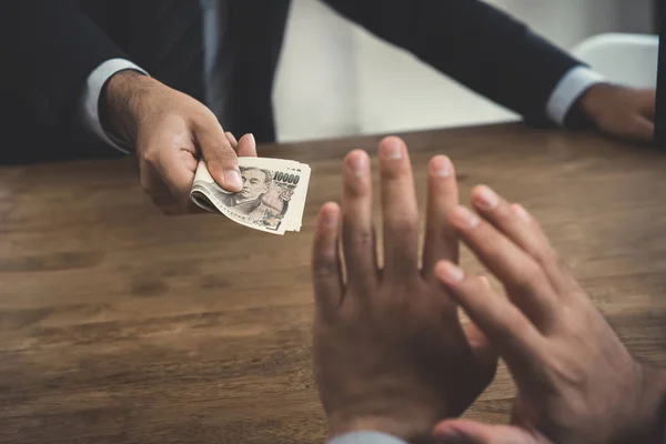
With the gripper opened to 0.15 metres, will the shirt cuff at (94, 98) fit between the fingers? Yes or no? Yes
